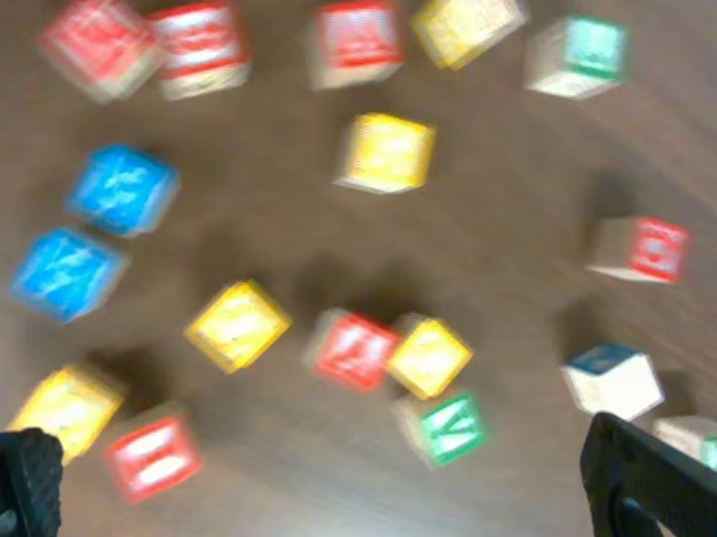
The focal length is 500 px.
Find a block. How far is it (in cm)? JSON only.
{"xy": [241, 322], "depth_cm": 23.6}
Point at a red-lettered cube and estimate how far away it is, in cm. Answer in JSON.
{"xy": [99, 39], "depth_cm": 21.9}
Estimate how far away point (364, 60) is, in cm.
23.9
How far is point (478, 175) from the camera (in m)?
0.284
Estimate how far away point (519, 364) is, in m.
0.293
